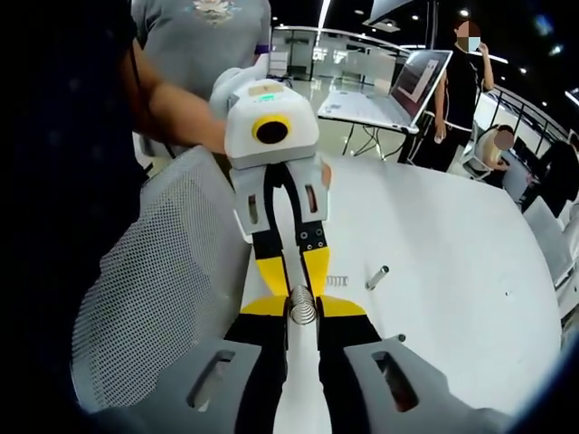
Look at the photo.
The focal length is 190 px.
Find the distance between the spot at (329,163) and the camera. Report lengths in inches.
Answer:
20.1
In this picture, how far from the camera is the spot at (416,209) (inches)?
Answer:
15.9
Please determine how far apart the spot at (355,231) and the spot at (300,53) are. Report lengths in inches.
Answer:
198.8
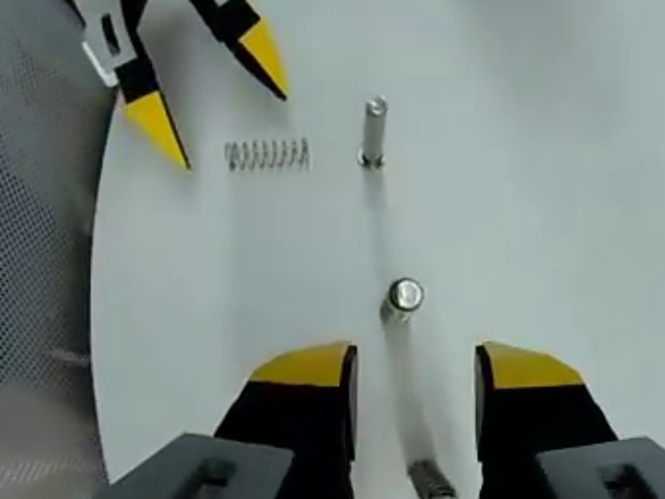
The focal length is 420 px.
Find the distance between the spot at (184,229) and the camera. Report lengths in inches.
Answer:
9.7
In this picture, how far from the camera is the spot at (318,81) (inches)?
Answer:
10.8
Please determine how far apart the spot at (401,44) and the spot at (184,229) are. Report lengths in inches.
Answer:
8.0
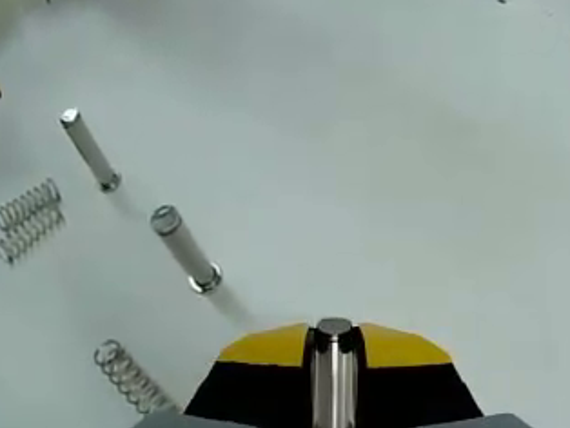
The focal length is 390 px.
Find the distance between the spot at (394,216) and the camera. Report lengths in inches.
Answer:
7.7
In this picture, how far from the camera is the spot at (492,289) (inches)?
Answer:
6.6
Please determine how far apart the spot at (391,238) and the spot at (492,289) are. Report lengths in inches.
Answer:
2.3
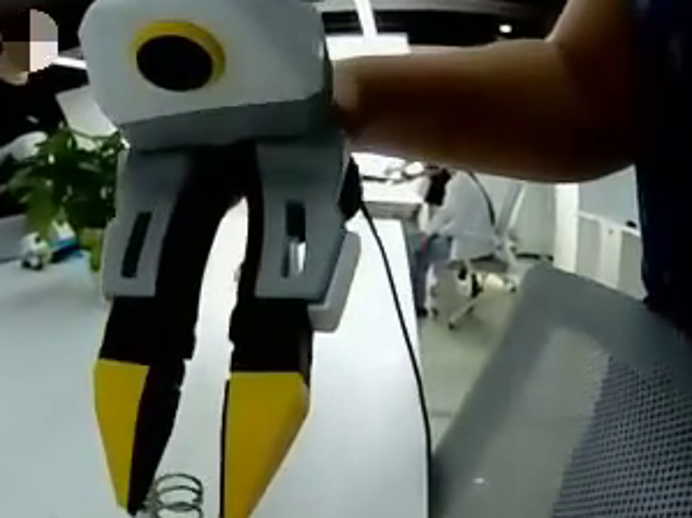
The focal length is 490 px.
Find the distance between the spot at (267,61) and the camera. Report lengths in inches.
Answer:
5.5
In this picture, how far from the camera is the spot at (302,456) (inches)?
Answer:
13.9
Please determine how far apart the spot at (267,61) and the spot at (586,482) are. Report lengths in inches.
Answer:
8.9
